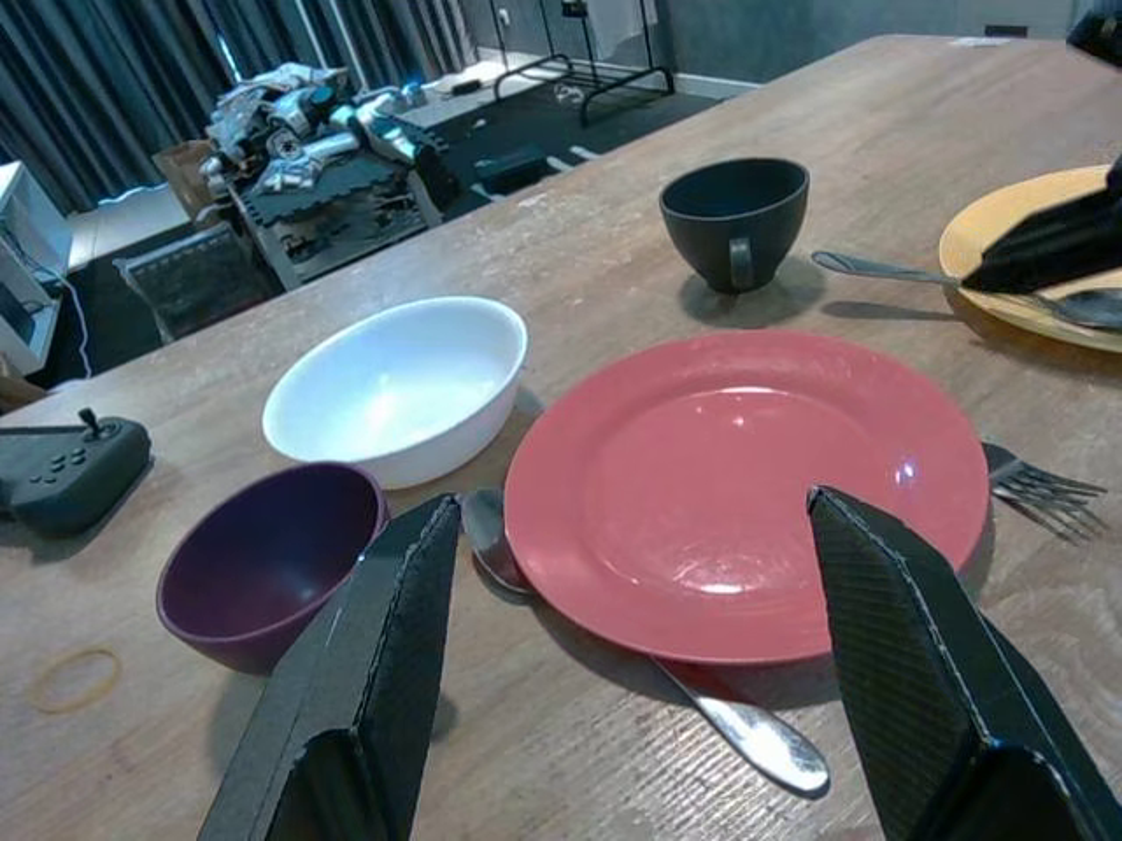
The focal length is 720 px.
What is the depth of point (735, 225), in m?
0.438
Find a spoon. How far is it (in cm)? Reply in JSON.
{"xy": [761, 736], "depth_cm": 24.7}
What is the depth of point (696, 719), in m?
0.260
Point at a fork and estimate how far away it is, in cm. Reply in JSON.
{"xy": [1054, 500], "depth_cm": 29.4}
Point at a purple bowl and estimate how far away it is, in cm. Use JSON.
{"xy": [248, 579], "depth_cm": 32.5}
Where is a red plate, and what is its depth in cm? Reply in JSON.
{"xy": [660, 526], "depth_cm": 33.2}
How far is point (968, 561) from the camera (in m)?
0.271
